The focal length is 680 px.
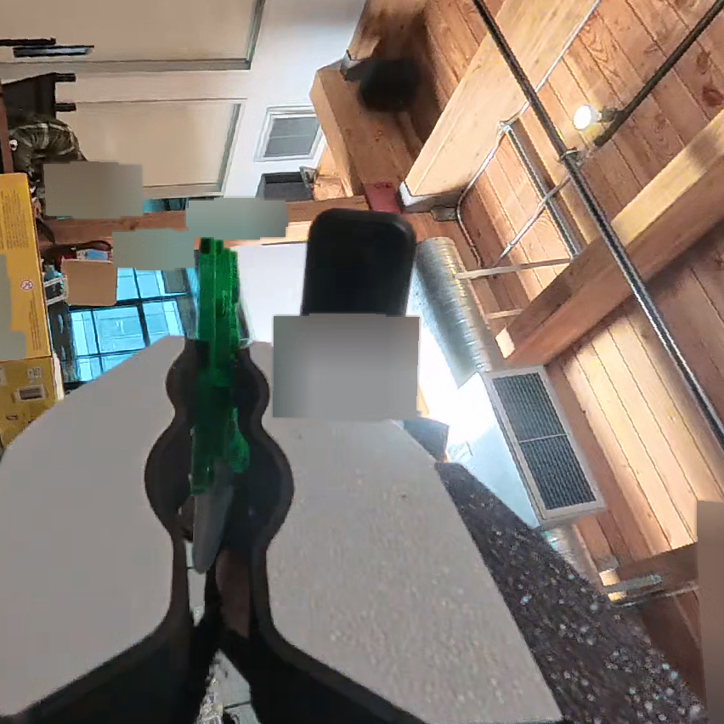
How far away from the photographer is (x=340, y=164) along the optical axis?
15.648 ft

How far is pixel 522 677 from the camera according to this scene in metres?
0.071

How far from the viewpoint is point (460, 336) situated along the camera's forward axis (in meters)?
3.429

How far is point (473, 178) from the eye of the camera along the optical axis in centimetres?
451.1

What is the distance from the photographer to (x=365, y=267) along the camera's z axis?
0.292 m
